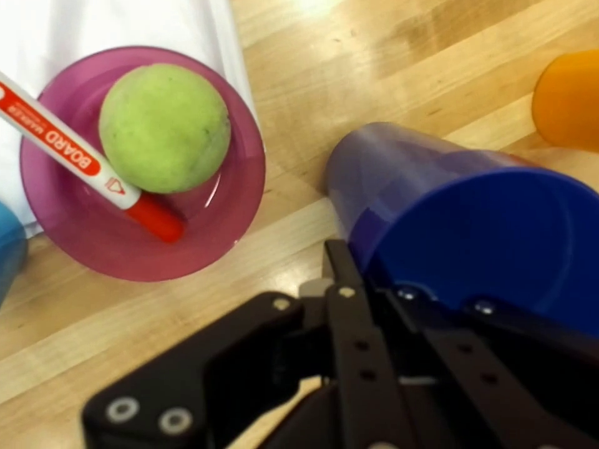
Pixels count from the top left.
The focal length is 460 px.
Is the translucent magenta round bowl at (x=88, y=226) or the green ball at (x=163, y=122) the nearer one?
the green ball
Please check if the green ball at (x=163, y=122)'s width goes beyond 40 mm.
yes
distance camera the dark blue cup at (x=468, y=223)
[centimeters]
20.0 cm
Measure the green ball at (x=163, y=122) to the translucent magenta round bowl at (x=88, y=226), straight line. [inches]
3.2 in
